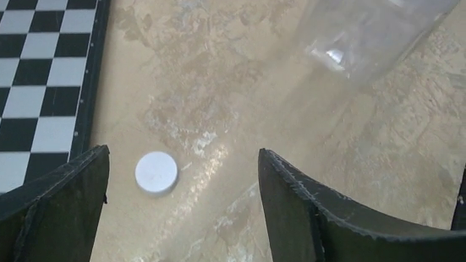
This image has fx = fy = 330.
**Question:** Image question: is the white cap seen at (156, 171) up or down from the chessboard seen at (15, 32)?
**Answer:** down

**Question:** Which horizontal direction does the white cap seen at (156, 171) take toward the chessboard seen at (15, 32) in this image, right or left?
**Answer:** left

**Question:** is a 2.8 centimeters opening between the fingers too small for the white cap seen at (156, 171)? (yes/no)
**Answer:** yes

